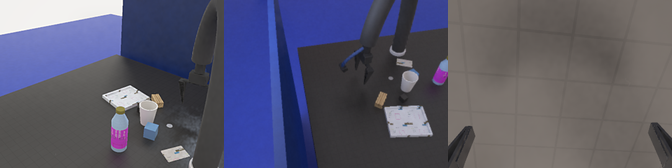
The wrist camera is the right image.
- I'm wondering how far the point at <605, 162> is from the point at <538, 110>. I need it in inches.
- Around 3.0 in.
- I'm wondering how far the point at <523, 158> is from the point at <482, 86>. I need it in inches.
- Around 2.8 in.
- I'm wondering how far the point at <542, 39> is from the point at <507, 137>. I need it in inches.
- Around 3.2 in.
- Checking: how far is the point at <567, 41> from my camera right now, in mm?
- Around 128 mm.
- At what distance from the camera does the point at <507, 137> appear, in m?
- Maybe 0.167 m.
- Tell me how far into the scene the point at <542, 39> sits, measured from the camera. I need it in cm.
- 12.6 cm or so.
